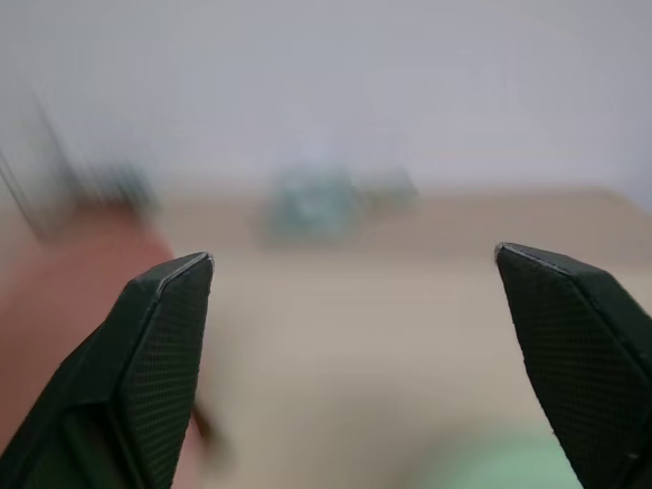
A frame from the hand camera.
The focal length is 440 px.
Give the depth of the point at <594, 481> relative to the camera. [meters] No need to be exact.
0.07 meters
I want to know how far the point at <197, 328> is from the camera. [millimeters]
91 millimeters
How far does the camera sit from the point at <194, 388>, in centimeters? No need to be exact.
9 centimeters
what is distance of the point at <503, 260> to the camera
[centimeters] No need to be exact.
10 centimeters
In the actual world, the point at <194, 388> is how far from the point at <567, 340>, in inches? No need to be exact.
3 inches
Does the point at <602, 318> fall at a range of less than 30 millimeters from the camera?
No
